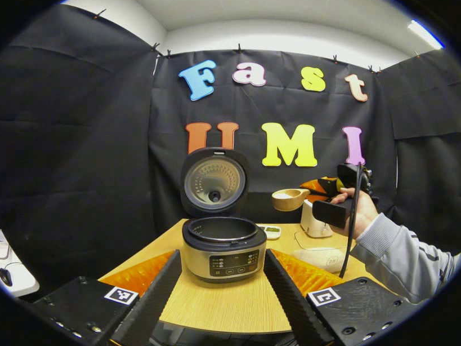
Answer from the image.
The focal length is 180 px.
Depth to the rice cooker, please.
54 cm
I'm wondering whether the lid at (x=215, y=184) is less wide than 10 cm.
no
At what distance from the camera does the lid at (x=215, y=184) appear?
58 cm
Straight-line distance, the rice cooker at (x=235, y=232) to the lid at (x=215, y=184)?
19 cm
